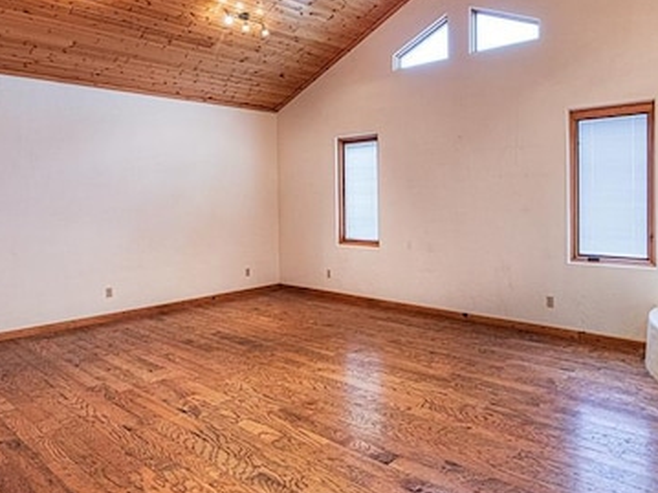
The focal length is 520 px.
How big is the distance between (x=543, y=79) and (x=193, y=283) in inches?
200

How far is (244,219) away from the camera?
25.7 ft

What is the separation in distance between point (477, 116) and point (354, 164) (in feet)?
6.80

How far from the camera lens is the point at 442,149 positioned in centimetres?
602

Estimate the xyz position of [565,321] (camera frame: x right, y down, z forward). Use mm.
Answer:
(2365, 734, 5140)

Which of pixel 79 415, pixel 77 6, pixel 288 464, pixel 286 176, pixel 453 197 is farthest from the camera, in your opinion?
pixel 286 176

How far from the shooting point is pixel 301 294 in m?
7.86

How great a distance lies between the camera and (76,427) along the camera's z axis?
3.48 metres

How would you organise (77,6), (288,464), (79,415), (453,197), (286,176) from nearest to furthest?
(288,464) → (79,415) → (77,6) → (453,197) → (286,176)

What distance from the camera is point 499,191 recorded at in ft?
18.2

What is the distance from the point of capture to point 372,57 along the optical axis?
664 cm

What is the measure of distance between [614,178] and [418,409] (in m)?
3.03

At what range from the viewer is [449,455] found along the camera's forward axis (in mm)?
2906

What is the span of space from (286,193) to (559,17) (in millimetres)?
4578

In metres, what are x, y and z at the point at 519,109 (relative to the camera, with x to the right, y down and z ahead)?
(2.02, -1.46, 5.30)

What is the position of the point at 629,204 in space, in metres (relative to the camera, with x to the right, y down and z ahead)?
(2.84, -0.40, 4.73)

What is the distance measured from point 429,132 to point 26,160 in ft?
14.8

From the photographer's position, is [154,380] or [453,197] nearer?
[154,380]

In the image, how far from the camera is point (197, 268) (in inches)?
288

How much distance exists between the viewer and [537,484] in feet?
8.48

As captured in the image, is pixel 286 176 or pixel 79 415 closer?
pixel 79 415

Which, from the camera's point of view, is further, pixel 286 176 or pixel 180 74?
pixel 286 176

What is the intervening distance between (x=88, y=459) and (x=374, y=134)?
16.3ft
